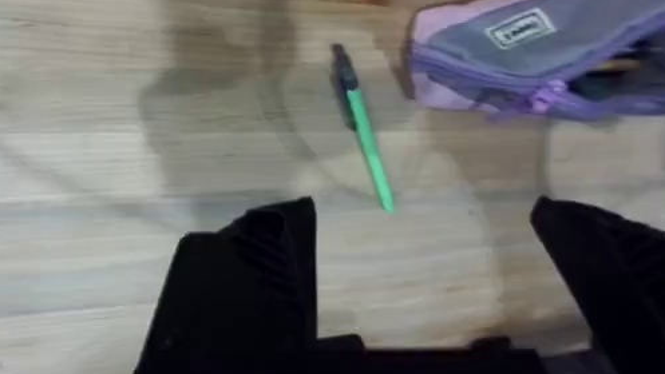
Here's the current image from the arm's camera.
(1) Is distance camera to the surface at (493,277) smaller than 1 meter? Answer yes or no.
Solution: yes
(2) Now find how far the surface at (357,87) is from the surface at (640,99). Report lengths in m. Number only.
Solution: 0.190
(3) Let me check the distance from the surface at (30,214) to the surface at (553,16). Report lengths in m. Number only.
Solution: 0.371
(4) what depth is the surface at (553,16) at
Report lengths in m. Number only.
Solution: 0.326
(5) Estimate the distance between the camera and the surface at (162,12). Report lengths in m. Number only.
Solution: 0.295
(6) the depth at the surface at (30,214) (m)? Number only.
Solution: 0.317
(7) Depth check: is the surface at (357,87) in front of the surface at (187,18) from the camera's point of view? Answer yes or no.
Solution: no
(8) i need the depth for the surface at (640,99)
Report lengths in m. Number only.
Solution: 0.335
